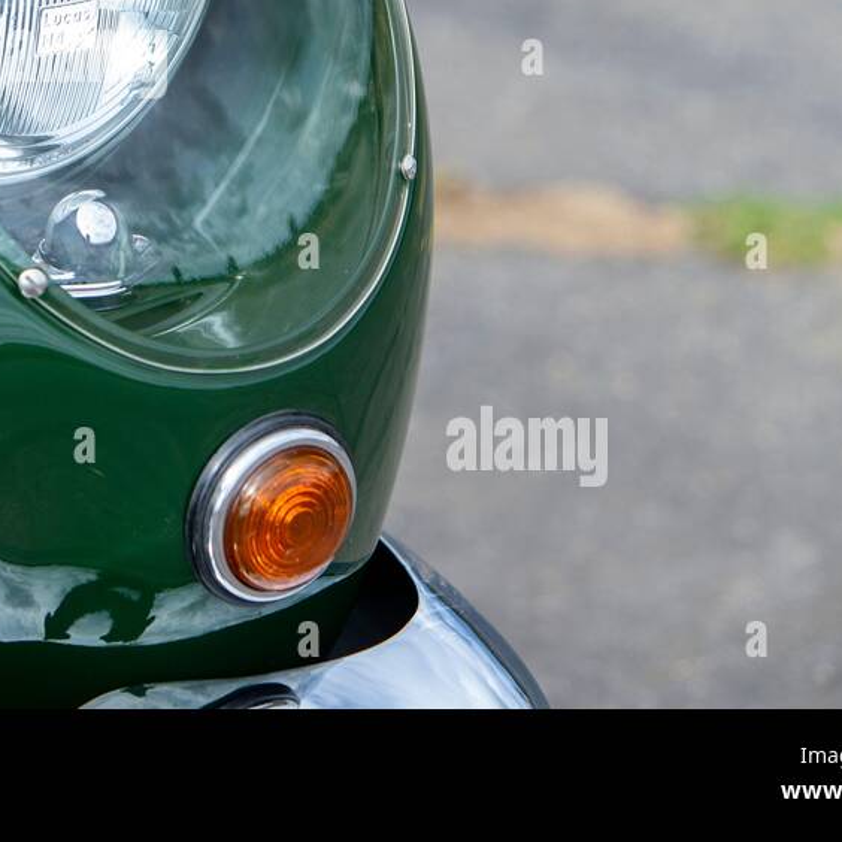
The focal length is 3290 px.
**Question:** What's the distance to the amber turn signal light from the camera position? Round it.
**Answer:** about 1.2 metres

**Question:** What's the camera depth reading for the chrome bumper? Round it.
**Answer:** about 1.2 metres

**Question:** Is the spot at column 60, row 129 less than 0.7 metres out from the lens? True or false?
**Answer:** false

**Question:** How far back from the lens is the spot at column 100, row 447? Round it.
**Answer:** about 1.2 metres

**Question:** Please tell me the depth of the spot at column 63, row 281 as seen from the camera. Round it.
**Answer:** about 1.2 metres

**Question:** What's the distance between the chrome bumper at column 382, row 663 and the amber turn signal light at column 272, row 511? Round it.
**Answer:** about 0.1 metres

